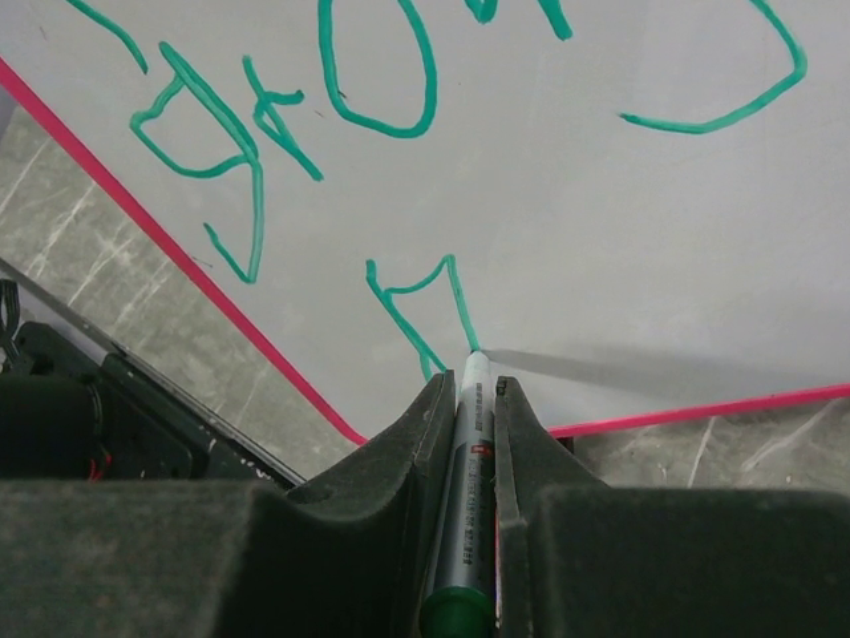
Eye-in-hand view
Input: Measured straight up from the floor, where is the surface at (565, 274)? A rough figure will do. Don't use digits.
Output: eight centimetres
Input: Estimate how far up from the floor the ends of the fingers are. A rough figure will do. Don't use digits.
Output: eleven centimetres
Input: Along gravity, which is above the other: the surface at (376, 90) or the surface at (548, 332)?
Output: the surface at (376, 90)
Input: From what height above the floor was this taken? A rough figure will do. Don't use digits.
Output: twenty-four centimetres
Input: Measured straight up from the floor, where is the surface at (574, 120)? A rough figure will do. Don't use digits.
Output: twelve centimetres
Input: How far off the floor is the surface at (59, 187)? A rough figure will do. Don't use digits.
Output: zero centimetres
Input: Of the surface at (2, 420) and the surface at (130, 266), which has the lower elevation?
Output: the surface at (130, 266)
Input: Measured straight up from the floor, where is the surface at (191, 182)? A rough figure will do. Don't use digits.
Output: thirteen centimetres
